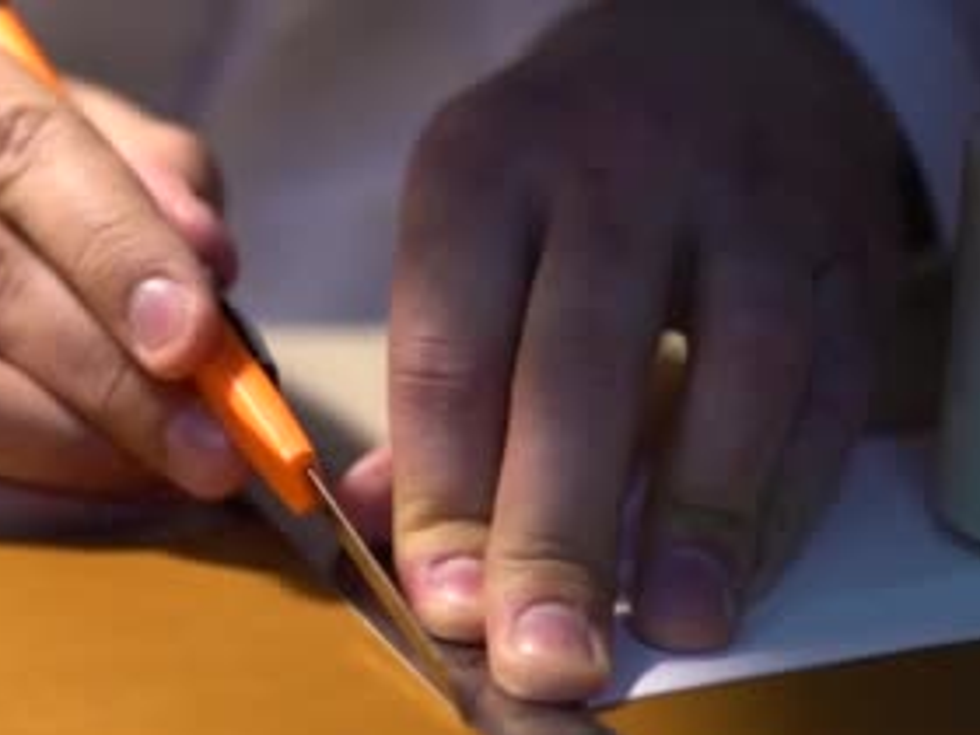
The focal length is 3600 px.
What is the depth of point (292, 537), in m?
0.598
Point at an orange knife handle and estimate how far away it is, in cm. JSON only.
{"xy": [257, 421], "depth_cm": 58.0}
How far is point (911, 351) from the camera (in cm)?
66.2
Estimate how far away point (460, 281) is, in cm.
58.0
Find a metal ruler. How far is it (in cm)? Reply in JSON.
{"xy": [519, 722], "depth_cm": 53.6}
